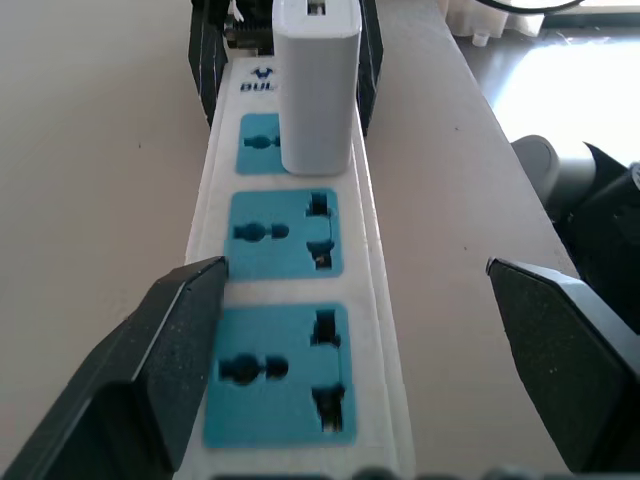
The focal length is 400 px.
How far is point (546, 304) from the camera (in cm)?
7.7
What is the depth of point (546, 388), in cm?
7.6
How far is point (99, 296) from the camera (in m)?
0.145
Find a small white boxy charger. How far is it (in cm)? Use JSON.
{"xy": [316, 32], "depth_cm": 9.5}
